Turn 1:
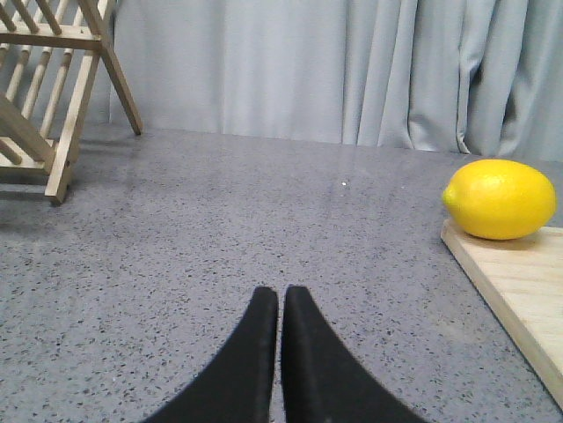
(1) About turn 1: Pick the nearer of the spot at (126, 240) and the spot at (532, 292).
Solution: The spot at (532, 292).
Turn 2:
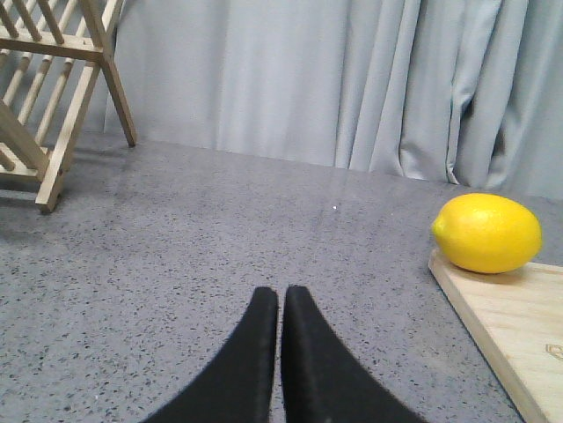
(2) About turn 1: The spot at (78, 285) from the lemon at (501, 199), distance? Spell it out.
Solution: Thirty-one centimetres.
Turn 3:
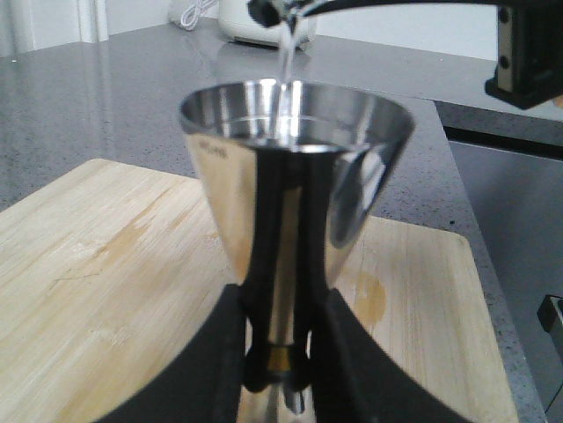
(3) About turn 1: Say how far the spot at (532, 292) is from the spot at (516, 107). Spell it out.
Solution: Forty-nine centimetres.
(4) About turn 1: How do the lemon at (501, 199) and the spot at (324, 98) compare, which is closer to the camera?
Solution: The lemon at (501, 199).
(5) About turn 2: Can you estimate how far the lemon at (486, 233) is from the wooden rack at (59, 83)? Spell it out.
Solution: Forty-five centimetres.
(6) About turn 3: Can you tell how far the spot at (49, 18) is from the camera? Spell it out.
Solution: Seventy centimetres.
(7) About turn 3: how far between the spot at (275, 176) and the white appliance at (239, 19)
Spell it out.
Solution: Ninety-one centimetres.
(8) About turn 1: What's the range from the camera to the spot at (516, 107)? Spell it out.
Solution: Sixty-eight centimetres.
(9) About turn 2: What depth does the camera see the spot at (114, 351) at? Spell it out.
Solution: Twenty-five centimetres.
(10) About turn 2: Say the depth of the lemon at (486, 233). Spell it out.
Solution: Thirty-three centimetres.
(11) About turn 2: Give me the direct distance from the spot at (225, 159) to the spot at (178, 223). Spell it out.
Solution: Twenty-five centimetres.
